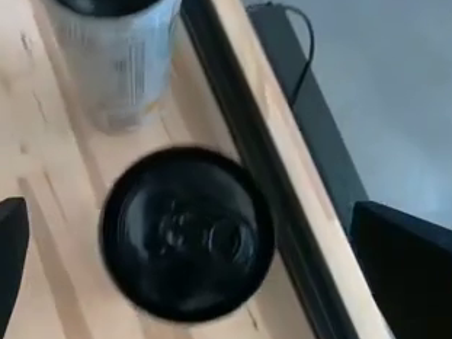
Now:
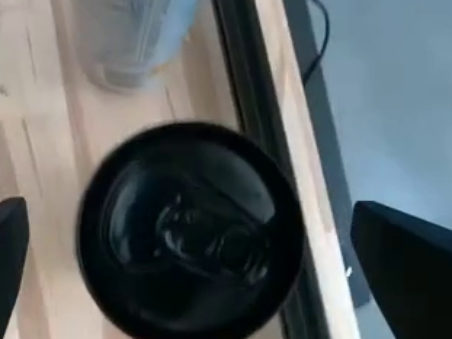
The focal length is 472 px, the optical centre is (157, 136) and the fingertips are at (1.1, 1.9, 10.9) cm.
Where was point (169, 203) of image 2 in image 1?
[166, 211]
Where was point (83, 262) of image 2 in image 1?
[110, 268]
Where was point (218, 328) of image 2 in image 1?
[221, 300]
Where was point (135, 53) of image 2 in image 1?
[128, 98]
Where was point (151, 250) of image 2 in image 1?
[159, 249]
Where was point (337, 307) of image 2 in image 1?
[350, 285]
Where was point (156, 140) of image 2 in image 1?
[148, 165]
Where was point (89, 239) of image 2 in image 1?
[111, 247]
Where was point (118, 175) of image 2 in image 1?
[125, 196]
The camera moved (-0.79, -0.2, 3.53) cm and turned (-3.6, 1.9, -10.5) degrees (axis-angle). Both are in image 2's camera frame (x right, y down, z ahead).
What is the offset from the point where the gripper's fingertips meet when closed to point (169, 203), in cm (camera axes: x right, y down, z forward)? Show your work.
In image 1: (166, 211)
Lens distortion: small
With the camera's turn undone = (166, 211) rotated by (3.6, -1.9, 10.5) degrees = (139, 180)
Disparity in x = 139 − 169 = -30 px
Pixels from centre = 139 − 157 = -18 px
Depth = (focal length × move right − pixels from centre × move ahead) ÷ disparity = (472 × (-0.79) − (-18) × 3.53) ÷ (-30) = (-372.88 − (-63.54)) ÷ (-30) = -309.34 ÷ (-30) = 10.3 cm
Right of the camera = (x − centre x) × depth ÷ focal length = (169 − 157) × 10.3 ÷ 472 = 0.3 cm
Down from the camera = (y − centre y) × depth ÷ focal length = (203 − 136) × 10.3 ÷ 472 = 1.5 cm
Offset = (right, down, depth) − fingertips = (0.3, 1.5, 10.3) − (1.1, 1.9, 10.9) = (-0.8, -0.4, -0.6) cm
If I closed now, would that point be between the fingertips? yes
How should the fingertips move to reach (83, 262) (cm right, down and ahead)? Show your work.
In image 1: (110, 268)
Lens distortion: small
With the camera's turn undone = (110, 268) rotated by (3.6, -1.9, 10.5) degrees = (75, 225)
Disparity in y = 225 − 262 = -37 px
Pixels from centre = 225 − 136 = 89 px
Depth = (focal length × move down − pixels from centre × move ahead) ÷ disparity = (472 × (-0.2) − 89 × 3.53) ÷ (-37) = (-94.4 − 314.17) ÷ (-37) = -408.57 ÷ (-37) = 11.0 cm
Right of the camera = (x − centre x) × depth ÷ focal length = (83 − 157) × 11.0 ÷ 472 = -1.7 cm
Down from the camera = (y − centre y) × depth ÷ focal length = (262 − 136) × 11.0 ÷ 472 = 2.9 cm
Offset = (right, down, depth) − fingertips = (-1.7, 2.9, 11.0) − (1.1, 1.9, 10.9) = (-2.8, 1.0, 0.1) cm
If I closed now, would that point be between the fingertips? maybe
